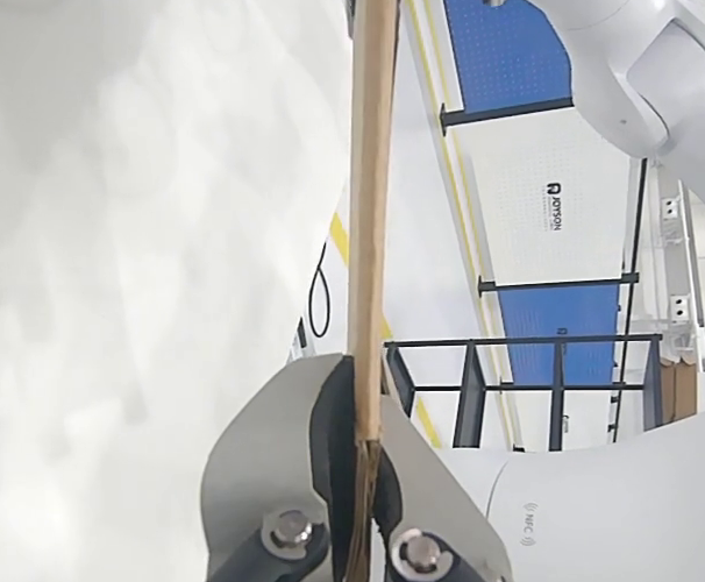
Operator: What's the distance to pixel 5,93 from the camera position?
Robot: Pixel 5,93 sits about 0.26 meters away.
Operator: What's the camera's distance to pixel 179,526?
Robot: Looks like 0.33 meters.
Operator: Report the depth value at pixel 399,211.
Robot: Close to 2.69 meters.
Operator: Is the distance from the camera to pixel 34,324 smaller than the distance from the camera to pixel 561,114?
Robot: yep
Operator: Estimate depth: pixel 457,171.
Robot: The camera is 3.68 meters from pixel 457,171.
